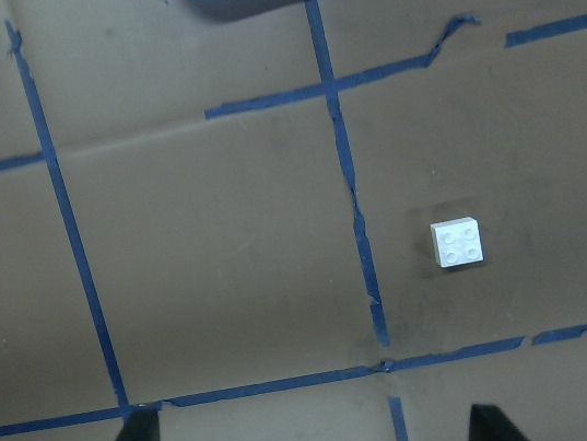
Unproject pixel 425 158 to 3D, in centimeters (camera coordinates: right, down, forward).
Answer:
(10.4, -4.9, 40.7)

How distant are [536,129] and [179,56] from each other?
0.930 feet

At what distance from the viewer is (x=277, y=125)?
41.0 cm

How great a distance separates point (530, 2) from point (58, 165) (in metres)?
0.39

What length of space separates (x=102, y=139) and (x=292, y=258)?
7.35 inches

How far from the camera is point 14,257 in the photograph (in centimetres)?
43.8

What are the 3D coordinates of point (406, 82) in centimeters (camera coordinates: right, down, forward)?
(8.7, -10.6, 40.0)

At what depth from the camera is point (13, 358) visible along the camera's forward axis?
45.2 centimetres

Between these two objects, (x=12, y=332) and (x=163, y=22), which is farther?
(x=12, y=332)

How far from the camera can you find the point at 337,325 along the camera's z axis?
0.43 metres

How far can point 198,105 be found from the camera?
41.1cm

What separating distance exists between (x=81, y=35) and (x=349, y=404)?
1.248 feet

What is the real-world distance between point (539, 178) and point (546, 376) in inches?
6.50

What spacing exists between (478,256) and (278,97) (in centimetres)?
19.8

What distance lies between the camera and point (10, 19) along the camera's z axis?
411 millimetres

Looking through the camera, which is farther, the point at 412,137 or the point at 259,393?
the point at 259,393

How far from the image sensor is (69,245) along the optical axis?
0.43 meters

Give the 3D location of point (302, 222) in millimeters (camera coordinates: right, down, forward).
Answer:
(7, 2, 420)

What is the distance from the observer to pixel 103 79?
41.3cm

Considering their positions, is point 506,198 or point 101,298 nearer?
point 506,198

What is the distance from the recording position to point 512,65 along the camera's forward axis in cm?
39.4
